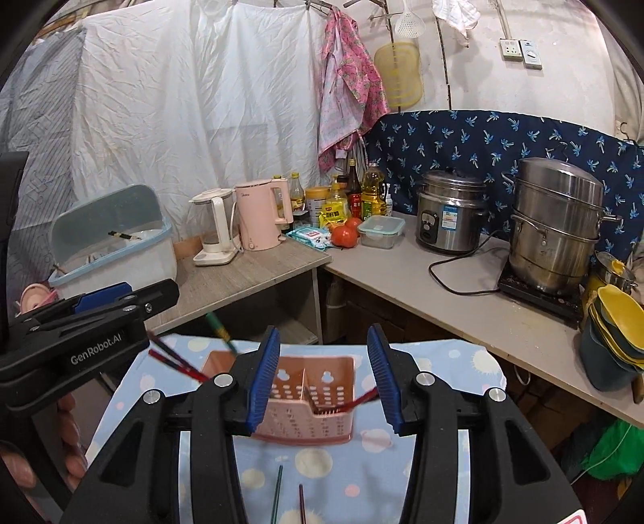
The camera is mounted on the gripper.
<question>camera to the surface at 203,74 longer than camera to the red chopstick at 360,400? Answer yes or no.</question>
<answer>Yes.</answer>
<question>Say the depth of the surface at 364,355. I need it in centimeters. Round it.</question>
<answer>About 45 cm.</answer>
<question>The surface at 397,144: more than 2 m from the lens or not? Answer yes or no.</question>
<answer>No.</answer>
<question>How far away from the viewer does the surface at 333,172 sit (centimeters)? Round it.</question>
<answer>About 117 cm.</answer>
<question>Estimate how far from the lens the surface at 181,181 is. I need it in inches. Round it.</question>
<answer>About 29 in.</answer>
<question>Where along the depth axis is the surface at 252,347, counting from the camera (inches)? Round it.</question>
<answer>About 19 in.</answer>
